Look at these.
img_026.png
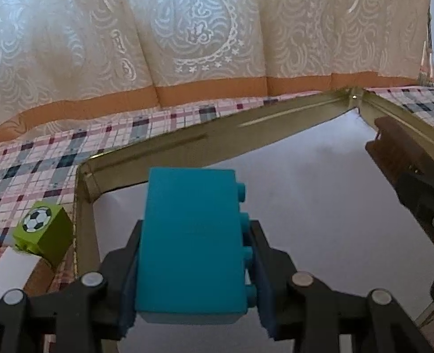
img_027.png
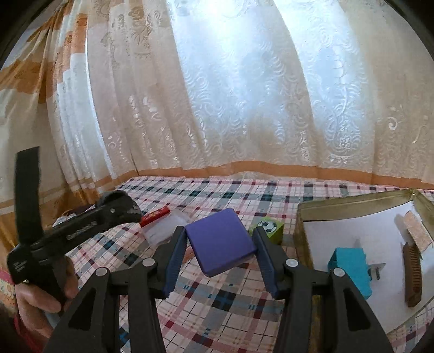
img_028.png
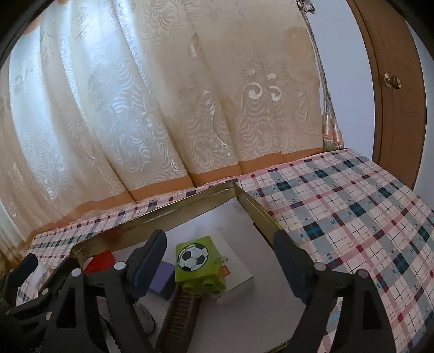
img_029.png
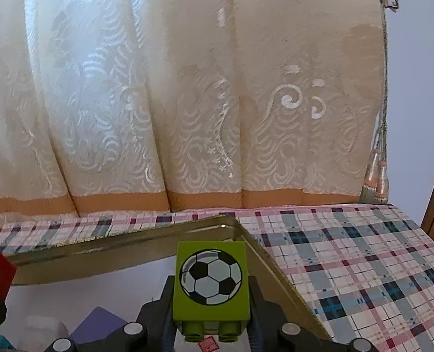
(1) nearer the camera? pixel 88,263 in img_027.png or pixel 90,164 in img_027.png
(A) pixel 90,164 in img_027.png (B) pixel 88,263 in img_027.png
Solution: B
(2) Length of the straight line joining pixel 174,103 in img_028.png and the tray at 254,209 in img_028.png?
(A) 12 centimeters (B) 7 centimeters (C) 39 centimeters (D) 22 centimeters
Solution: D
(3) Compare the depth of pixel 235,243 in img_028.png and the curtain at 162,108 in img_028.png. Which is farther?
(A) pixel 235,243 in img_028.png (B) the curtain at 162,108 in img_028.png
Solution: B
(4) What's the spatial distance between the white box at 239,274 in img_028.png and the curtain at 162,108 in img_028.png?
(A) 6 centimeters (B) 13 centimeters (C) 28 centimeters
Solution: C
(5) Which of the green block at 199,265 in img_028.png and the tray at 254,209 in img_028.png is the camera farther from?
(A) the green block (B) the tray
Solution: B
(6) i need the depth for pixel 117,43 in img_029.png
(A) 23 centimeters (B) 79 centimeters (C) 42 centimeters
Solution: A
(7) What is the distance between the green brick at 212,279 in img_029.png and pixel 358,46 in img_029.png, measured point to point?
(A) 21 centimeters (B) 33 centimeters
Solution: B
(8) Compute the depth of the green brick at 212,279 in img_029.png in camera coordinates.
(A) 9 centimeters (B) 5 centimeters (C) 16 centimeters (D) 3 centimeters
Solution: A
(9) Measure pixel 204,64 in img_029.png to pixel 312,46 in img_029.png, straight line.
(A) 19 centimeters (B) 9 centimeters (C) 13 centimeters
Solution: C
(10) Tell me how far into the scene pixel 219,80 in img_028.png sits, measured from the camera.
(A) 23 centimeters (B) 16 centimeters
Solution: A
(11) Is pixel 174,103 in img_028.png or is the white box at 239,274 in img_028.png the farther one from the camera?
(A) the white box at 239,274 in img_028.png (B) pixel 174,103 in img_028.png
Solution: B
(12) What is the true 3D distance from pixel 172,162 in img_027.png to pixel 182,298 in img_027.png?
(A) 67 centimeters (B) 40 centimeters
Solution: B
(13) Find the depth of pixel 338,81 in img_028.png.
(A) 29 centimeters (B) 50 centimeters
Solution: A
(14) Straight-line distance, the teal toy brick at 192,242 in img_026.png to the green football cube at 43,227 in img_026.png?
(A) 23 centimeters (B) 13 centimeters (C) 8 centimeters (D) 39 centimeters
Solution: B
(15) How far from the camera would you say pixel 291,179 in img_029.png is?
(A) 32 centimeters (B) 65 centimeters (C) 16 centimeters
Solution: A
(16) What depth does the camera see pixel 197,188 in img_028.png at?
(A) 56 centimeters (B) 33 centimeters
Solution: B
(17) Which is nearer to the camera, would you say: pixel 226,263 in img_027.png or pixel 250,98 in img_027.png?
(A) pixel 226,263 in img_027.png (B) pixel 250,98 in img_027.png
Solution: A
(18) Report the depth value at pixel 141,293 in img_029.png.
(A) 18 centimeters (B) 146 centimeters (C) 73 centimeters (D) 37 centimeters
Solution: A
